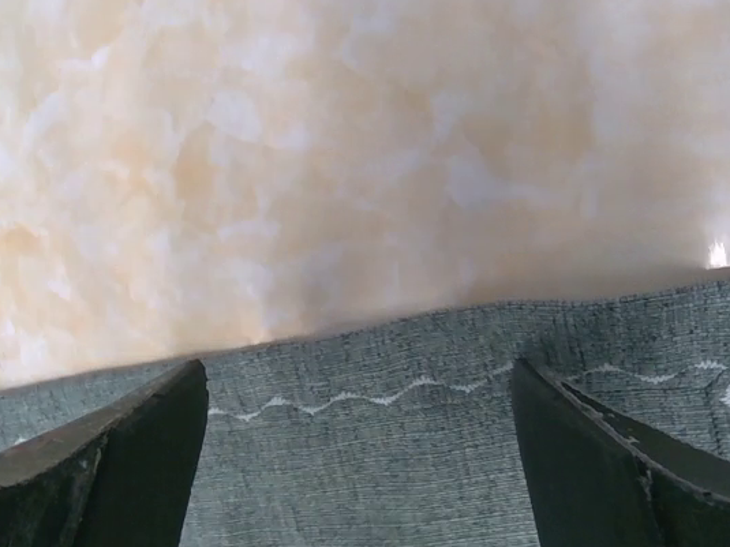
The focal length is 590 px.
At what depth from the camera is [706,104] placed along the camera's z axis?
0.416ft

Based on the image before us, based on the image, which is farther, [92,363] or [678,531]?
[92,363]

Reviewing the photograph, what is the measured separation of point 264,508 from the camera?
186 millimetres

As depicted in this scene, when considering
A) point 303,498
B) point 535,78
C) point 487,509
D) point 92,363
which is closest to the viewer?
point 535,78

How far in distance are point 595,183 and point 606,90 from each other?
0.02 m

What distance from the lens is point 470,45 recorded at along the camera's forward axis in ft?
0.47

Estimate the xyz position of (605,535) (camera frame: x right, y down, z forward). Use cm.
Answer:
(3.7, 4.1, 9.0)

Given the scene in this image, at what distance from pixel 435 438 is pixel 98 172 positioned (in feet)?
0.43

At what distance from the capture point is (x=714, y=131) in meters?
0.13

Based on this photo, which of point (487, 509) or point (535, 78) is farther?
point (487, 509)

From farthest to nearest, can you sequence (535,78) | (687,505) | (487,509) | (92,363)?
(92,363) → (487,509) → (535,78) → (687,505)

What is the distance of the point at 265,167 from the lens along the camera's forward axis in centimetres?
16.6

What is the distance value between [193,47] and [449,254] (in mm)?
93

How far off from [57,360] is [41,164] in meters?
0.07

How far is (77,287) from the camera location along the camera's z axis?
0.20 metres

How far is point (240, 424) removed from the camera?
0.603 ft

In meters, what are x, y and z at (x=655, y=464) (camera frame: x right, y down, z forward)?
(0.041, 0.027, 0.081)

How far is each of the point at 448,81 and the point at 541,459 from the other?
0.297ft

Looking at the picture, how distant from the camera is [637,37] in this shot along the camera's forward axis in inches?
5.09

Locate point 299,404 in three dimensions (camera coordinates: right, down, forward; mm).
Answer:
(-19, 39, 175)

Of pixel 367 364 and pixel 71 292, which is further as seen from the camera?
pixel 71 292

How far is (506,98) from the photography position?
0.14m

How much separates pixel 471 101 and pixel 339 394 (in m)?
0.09
